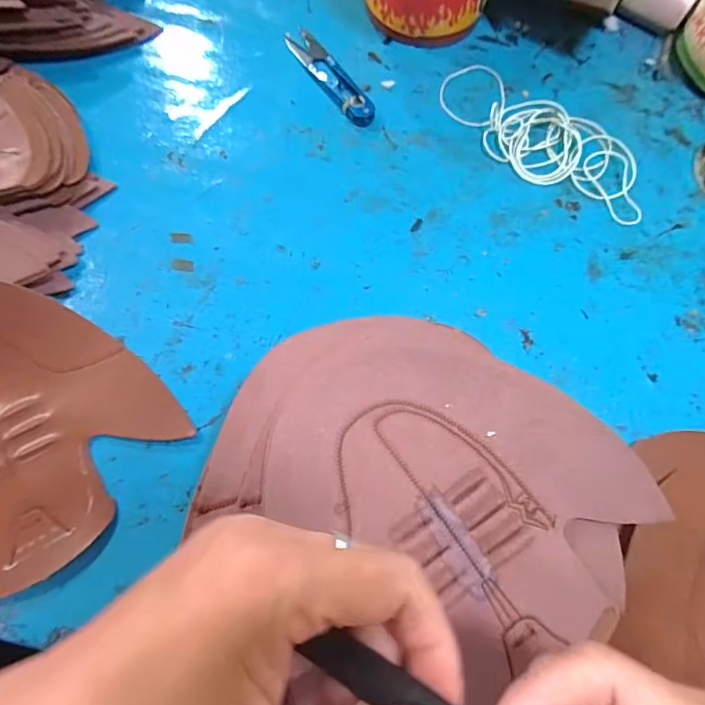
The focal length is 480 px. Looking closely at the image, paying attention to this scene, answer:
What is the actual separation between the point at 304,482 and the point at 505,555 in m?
0.095

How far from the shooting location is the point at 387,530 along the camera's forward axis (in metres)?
0.212

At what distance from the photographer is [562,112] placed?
1.200 feet

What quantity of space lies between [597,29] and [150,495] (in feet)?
1.624

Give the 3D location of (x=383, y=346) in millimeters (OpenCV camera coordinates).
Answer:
(16, -3, 253)

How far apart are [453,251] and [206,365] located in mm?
180

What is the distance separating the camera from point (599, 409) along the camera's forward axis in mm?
299

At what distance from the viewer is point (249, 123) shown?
36.0 centimetres

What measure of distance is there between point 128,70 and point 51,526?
334 millimetres

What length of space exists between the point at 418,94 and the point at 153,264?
0.240 m

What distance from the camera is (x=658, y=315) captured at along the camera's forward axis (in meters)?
0.320

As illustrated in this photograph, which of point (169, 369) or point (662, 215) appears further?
point (662, 215)

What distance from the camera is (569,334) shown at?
31.3cm

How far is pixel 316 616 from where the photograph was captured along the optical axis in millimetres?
123

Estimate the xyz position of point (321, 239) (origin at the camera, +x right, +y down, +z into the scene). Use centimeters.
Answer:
(-2.2, -7.8, 32.9)

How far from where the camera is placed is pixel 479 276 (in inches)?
12.70

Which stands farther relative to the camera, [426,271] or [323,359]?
[426,271]

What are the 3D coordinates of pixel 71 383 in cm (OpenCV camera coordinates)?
(-16.9, 1.9, 28.8)

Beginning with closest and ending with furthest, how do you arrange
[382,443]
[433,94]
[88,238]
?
[382,443] < [88,238] < [433,94]

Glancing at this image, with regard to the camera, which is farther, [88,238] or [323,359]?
[88,238]

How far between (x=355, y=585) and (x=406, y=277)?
22.6 centimetres

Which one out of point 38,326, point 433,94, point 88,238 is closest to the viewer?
point 38,326

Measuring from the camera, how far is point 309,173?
34.8cm
